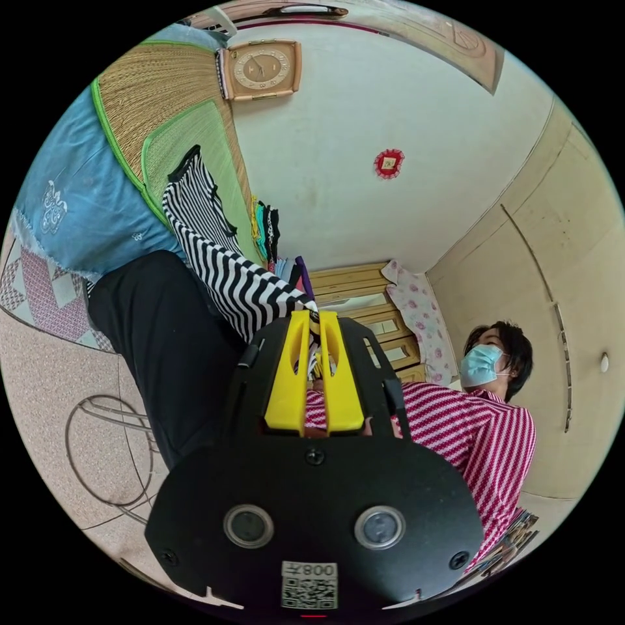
**Determine whether the surface at 249,252 or the surface at 359,251 is closer to the camera.**
The surface at 249,252.

**Distance of the surface at 432,247 relative to the surface at 328,303?**
About 225 cm.

**Distance, the surface at 249,252 to the surface at 415,317?**
About 252 cm.

**Distance between the surface at 429,362 and the surface at 467,262 please**
About 209 cm.

**Could you estimate how far the surface at 429,362 is from the camera?**
About 236 cm.

**Let me know the depth of the surface at 415,317.**
About 261 cm.

**If I'm looking through this camera, how far away is the surface at 328,303?**
About 269 cm.

